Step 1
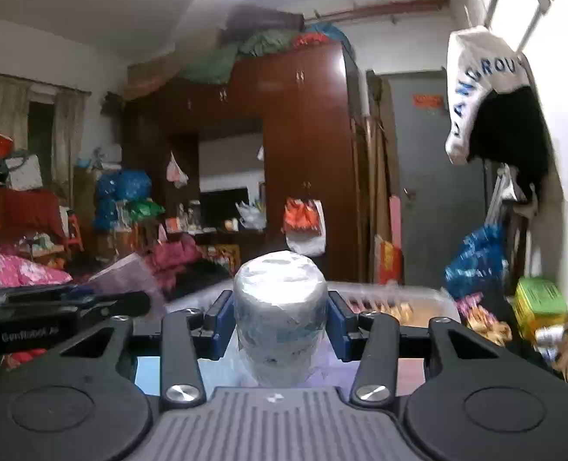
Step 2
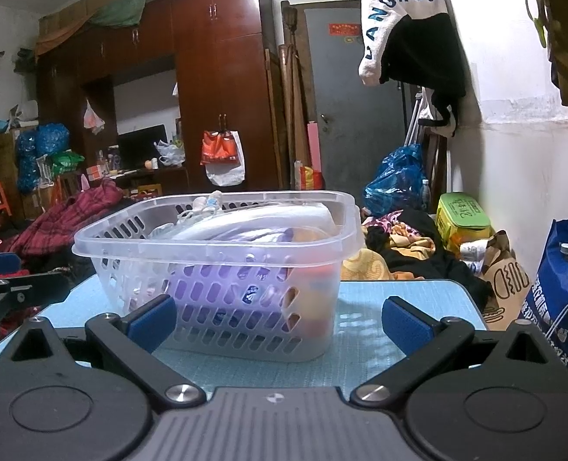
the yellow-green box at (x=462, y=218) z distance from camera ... 1.05 meters
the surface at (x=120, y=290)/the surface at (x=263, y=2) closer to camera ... the surface at (x=120, y=290)
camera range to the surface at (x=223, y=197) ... 0.39 meters
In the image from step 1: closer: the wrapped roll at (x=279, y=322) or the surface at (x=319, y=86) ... the wrapped roll at (x=279, y=322)
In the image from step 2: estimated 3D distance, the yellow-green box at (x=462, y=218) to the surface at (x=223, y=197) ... 0.97 meters
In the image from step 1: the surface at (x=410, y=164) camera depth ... 2.54 meters
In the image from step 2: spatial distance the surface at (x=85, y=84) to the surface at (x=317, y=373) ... 3.47 meters
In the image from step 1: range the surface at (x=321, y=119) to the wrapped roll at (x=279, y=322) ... 2.56 meters
